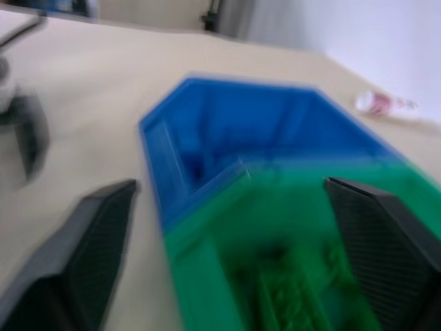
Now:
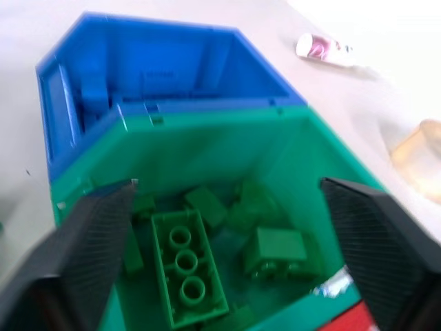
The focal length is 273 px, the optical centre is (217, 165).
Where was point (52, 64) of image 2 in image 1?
[154, 120]
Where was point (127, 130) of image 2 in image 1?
[250, 185]
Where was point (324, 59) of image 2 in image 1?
[388, 115]
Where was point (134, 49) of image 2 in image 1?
[224, 107]
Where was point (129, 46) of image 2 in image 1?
[221, 104]
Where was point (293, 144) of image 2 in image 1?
hidden
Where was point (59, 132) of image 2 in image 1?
[166, 182]
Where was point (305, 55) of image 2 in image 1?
[367, 111]
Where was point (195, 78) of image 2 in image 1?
[274, 133]
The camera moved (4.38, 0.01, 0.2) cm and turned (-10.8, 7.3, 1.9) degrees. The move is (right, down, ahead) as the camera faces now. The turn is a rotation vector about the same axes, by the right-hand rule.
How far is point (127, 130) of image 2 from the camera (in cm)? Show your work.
In image 1: (250, 185)
Lens distortion: small
Corrected for the turn = (250, 185) rotated by (10.8, -7.3, -1.9) degrees = (215, 133)
Parallax in x = 215 - 127 = 88 px
Pixels from centre = 215 - 217 = -2 px
Depth = (focal length · move right - pixels from centre · move ahead) / parallax = (273 · 4.38 - (-2) · 0.2) / 88 = (1195.74 - (-0.4)) / 88 = 1196.14 / 88 = 13.6 cm
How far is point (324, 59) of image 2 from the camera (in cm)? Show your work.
In image 1: (388, 115)
Lens distortion: small
Corrected for the turn = (388, 115) rotated by (10.8, -7.3, -1.9) degrees = (348, 60)
Parallax in x = 348 - 324 = 24 px
Pixels from centre = 348 - 217 = 131 px
Depth = (focal length · move right - pixels from centre · move ahead) / parallax = (273 · 4.38 - 131 · 0.2) / 24 = (1195.74 - 26.2) / 24 = 1169.54 / 24 = 48.7 cm
